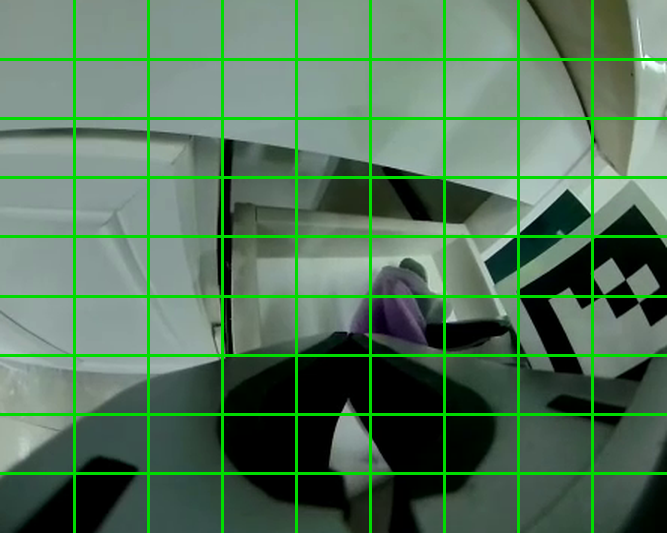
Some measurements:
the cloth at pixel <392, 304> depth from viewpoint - 6 inches.
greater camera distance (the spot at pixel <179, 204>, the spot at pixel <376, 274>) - The spot at pixel <376, 274>.
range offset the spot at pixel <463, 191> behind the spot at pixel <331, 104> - 8 inches.
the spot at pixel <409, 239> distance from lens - 9 inches.
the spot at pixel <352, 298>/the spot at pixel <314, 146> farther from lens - The spot at pixel <352, 298>.
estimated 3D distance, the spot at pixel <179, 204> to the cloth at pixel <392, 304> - 6 inches.
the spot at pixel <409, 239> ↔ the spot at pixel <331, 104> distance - 7 inches.
